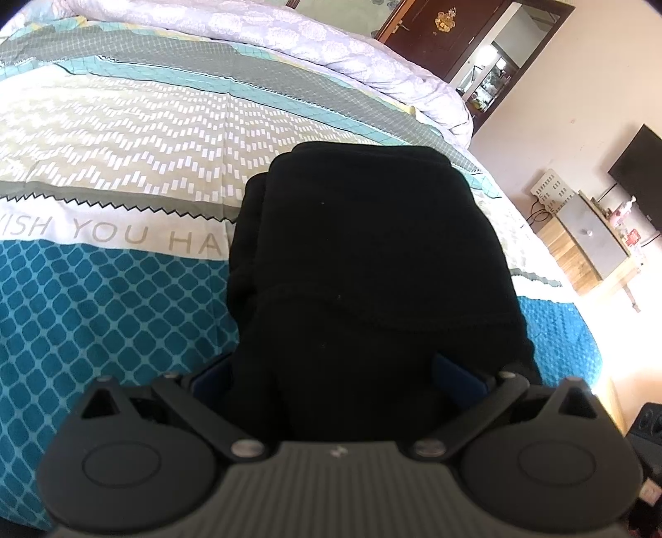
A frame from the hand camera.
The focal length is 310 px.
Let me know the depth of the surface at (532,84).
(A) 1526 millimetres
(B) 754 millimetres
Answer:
(A) 1526 millimetres
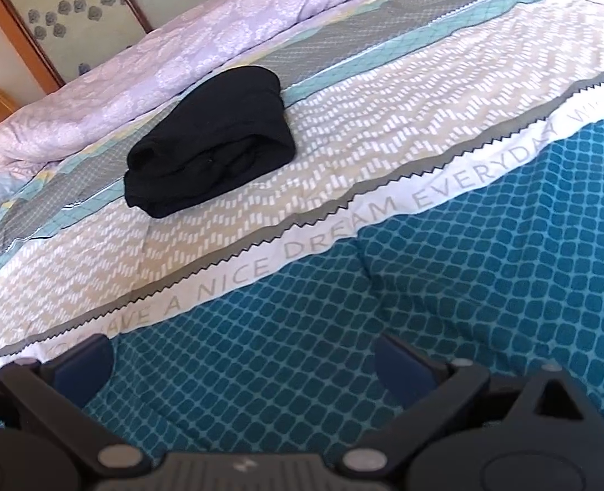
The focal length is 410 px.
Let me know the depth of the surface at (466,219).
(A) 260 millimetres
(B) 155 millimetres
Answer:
(A) 260 millimetres
